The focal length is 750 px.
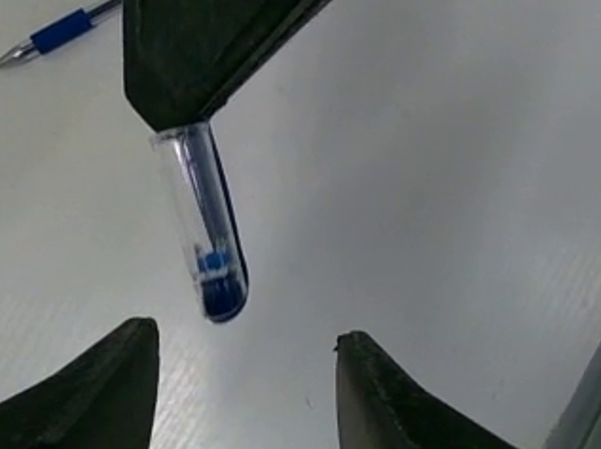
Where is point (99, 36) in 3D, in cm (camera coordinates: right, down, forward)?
(-9.8, -9.2, 36.5)

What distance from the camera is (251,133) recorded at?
36.3cm

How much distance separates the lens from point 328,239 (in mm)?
358

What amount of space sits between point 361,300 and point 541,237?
0.093 metres

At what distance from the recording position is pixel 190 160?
0.135m

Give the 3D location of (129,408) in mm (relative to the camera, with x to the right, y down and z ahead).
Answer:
(-25, 27, 109)

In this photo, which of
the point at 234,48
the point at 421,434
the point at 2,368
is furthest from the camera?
the point at 2,368

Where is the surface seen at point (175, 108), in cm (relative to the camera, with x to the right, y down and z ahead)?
(-2.2, -2.0, 13.2)

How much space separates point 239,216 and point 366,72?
94 millimetres

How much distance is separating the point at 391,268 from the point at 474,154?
0.228ft

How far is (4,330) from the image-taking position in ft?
1.126

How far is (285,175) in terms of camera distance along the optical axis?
361 millimetres

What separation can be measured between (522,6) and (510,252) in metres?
0.124

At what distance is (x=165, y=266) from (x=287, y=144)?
82mm

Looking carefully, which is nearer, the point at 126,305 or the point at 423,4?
the point at 126,305

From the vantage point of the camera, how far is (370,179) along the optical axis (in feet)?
1.192

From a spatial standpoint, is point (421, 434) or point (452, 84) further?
point (452, 84)

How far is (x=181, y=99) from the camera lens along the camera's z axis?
13.2 centimetres

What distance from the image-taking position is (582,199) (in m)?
0.369

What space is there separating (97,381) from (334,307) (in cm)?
25.3

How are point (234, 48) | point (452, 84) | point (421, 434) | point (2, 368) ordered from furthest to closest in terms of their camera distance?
1. point (452, 84)
2. point (2, 368)
3. point (234, 48)
4. point (421, 434)

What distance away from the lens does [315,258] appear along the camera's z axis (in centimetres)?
35.7

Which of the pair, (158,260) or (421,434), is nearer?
(421,434)
